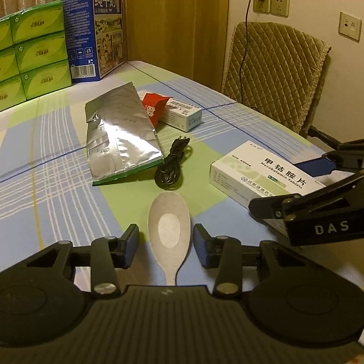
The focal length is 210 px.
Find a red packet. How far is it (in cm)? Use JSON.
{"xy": [154, 108], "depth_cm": 28.2}
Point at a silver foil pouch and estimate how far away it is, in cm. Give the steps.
Pixel: (120, 140)
Opposite edges: (86, 145), (150, 121)
Size in the image = √((150 − 86)² + (145 − 121)²) = 68 px
Physical size ≈ 8.0 cm
Depth = focal length × physical size / size in the image = 210 × 8.0 / 68 = 24.7 cm
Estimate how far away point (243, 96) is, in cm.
80.2
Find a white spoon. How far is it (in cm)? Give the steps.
Pixel: (169, 232)
Opposite edges: (149, 238), (190, 238)
Size in the image = 190 − 149 = 41 px
Physical size ≈ 3.1 cm
Depth = focal length × physical size / size in the image = 210 × 3.1 / 41 = 15.9 cm
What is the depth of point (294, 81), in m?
0.585
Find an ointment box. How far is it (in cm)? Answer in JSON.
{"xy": [182, 115], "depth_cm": 28.4}
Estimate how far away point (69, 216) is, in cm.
18.5
